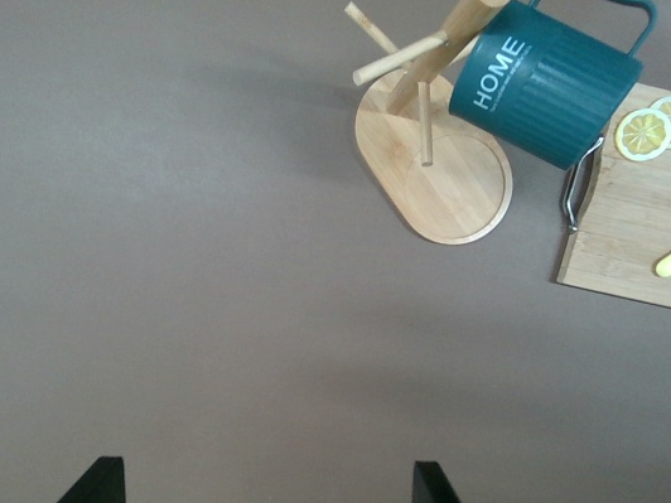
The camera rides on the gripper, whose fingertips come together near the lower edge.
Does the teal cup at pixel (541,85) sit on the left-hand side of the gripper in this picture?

nope

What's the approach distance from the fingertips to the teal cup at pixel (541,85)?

165 millimeters

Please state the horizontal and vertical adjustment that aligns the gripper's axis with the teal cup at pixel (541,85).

right by 165 millimeters, up by 190 millimeters

